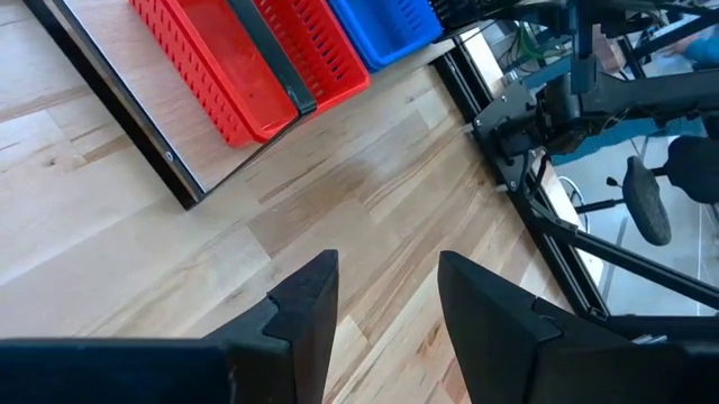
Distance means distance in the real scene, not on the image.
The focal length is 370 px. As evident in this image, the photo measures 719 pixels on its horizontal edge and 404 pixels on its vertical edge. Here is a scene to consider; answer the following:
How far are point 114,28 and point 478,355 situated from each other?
28.9 centimetres

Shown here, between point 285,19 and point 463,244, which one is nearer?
point 285,19

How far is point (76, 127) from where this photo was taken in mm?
254

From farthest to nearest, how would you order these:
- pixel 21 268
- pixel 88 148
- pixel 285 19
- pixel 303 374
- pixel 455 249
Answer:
pixel 455 249
pixel 285 19
pixel 88 148
pixel 21 268
pixel 303 374

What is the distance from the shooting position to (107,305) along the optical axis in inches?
9.48

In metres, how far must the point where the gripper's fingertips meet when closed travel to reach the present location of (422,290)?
0.33

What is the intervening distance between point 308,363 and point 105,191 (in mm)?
258

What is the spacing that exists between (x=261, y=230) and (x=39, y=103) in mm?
176

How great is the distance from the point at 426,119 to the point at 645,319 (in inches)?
18.43

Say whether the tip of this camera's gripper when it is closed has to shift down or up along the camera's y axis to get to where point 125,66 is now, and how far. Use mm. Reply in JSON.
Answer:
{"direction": "up", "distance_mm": 111}

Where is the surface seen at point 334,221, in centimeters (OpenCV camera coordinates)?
(-2.8, 1.6, 36.7)

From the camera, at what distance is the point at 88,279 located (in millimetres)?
238

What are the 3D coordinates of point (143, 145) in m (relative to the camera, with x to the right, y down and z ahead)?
(-0.168, -0.046, 0.277)

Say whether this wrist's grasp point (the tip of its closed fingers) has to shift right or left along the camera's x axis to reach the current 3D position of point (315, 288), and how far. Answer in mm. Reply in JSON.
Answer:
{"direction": "left", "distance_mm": 20}

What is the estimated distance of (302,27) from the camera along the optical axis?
28.9 cm

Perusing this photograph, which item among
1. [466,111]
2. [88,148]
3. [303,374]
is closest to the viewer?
[303,374]

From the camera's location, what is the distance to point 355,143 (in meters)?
0.41

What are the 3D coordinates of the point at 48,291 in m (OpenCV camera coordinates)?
(-0.196, 0.054, 0.225)

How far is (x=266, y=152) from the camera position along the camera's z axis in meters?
0.34

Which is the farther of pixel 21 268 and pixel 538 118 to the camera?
pixel 538 118

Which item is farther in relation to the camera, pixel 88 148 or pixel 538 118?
pixel 538 118

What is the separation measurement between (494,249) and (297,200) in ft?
1.04

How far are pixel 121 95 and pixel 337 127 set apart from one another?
205 millimetres

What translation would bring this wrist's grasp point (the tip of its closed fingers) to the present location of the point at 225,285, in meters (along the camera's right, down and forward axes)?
(-0.119, 0.045, 0.180)

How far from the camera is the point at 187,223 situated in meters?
0.28

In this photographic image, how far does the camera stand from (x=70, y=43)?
263mm

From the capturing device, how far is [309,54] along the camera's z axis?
297 mm
